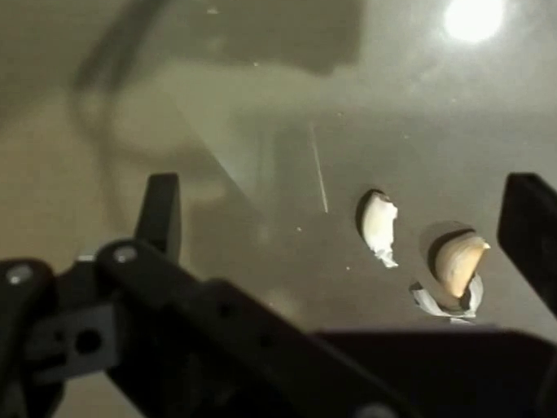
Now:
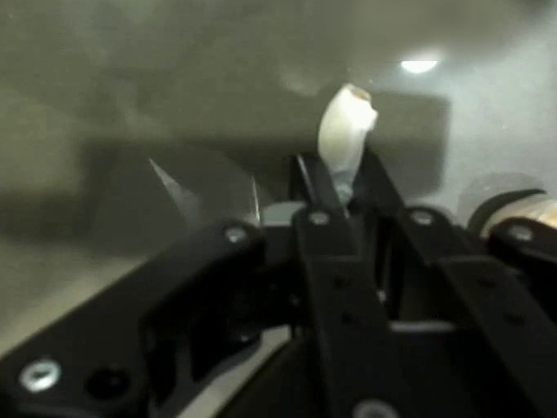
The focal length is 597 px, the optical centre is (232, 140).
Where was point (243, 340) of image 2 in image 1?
on the gripper
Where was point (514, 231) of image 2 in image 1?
on the gripper
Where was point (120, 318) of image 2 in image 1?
on the gripper
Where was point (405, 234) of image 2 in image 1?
on the gripper
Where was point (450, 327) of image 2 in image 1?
on the gripper
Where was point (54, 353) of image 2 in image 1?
on the gripper
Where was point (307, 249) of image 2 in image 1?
on the gripper
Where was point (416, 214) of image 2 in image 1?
on the gripper
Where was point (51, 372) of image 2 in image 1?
on the gripper
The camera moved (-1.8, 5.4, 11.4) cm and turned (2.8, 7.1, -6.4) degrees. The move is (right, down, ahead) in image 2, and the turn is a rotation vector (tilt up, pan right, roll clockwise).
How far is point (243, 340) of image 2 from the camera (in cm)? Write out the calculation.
In image 1: it moves with the camera, so can't triangulate
Depth ~ 12.4 cm
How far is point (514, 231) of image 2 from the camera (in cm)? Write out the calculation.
In image 1: it moves with the camera, so can't triangulate
Depth ~ 12.2 cm
